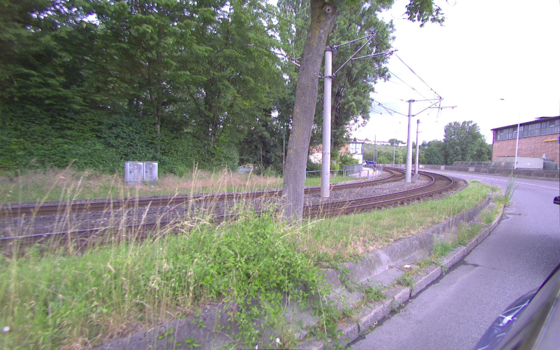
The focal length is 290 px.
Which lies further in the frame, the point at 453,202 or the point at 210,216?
the point at 453,202

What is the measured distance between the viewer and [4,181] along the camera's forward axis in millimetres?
11380

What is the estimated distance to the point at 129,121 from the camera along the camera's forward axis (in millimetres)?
15767

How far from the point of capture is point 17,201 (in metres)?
9.40

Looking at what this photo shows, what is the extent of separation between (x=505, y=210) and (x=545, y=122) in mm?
52563

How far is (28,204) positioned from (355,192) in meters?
13.8

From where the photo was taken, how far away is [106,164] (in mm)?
15197

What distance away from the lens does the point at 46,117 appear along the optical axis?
13.3 meters

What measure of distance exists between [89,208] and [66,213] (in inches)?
24.1

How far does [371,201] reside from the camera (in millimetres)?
12553

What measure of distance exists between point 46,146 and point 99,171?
7.89 feet

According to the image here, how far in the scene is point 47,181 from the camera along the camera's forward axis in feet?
38.0

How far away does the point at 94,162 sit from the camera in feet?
48.7

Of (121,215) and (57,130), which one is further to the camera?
(57,130)

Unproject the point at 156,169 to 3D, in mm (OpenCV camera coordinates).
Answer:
(-6256, -109, 15136)

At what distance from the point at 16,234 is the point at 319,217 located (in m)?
6.72

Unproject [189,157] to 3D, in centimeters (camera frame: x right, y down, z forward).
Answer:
(-564, -89, 1884)

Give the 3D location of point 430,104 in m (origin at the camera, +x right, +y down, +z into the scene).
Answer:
(12.22, -5.13, 22.91)

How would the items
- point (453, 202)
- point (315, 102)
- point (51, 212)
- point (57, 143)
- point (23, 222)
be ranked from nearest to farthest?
point (315, 102), point (23, 222), point (51, 212), point (453, 202), point (57, 143)

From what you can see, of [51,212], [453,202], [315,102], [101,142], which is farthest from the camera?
[101,142]

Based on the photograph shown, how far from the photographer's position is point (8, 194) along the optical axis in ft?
32.9

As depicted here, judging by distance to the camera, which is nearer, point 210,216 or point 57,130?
point 210,216

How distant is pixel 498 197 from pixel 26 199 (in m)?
18.3
